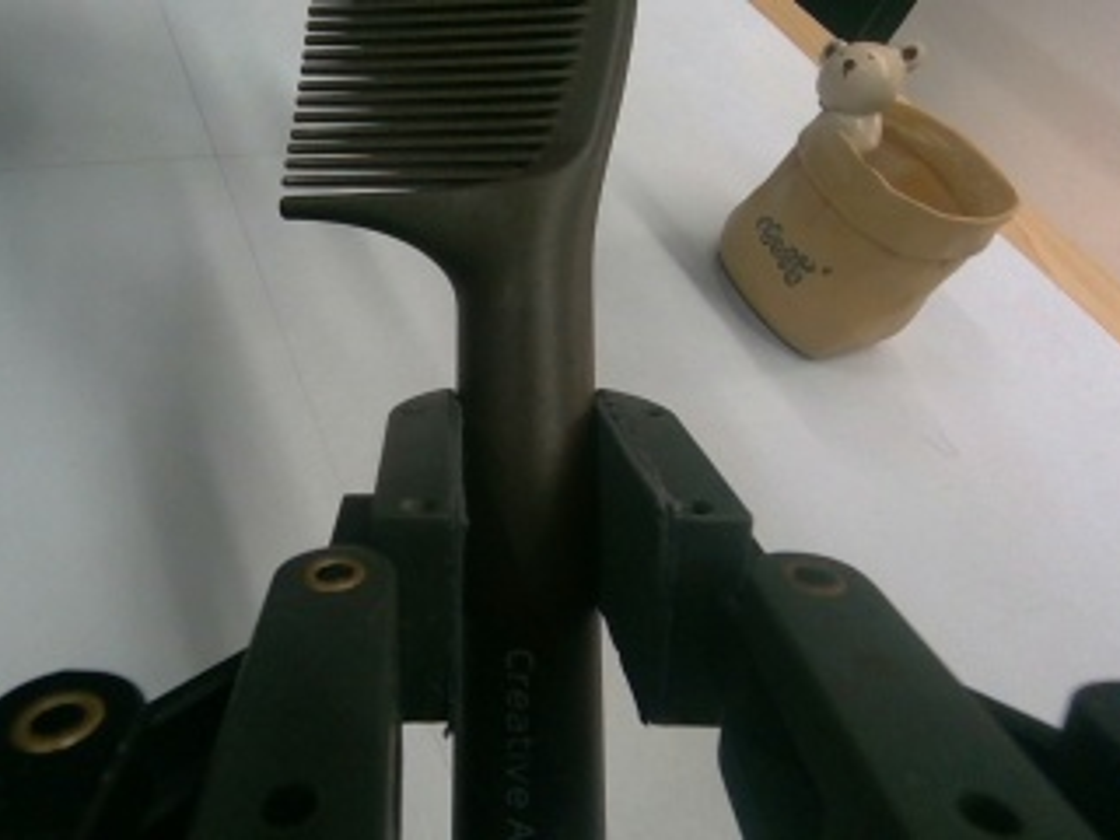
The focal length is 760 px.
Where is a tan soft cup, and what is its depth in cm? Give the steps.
Pixel: (852, 232)
Opposite edges: (763, 319), (951, 131)
Apparent size = sqrt((951 - 763)^2 + (319 - 131)^2) = 266 px
Physical size: about 10.0 cm
Distance = focal length * physical size / apparent size = 760 * 10.0 / 266 = 28.6 cm
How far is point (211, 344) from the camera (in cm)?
25.4
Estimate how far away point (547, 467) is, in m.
0.089
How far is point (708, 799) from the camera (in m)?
0.201
